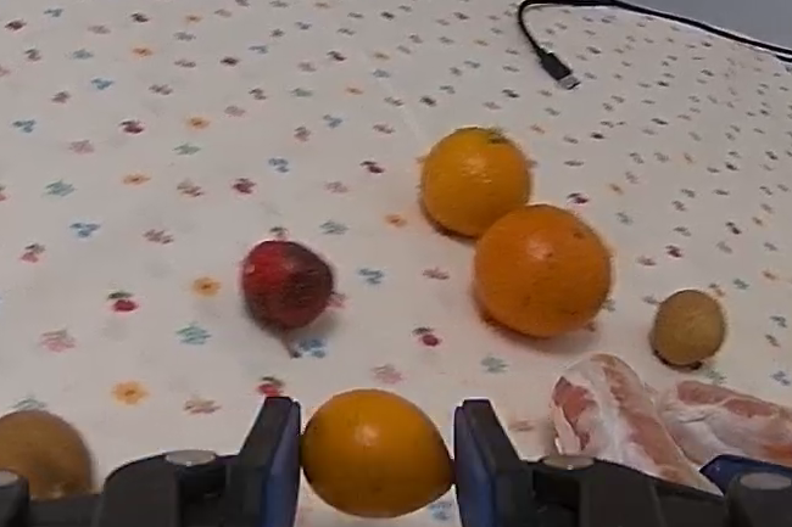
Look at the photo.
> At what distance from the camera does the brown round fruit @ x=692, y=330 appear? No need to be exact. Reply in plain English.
11 in from the camera.
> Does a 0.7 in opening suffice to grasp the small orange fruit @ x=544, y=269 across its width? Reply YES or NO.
NO.
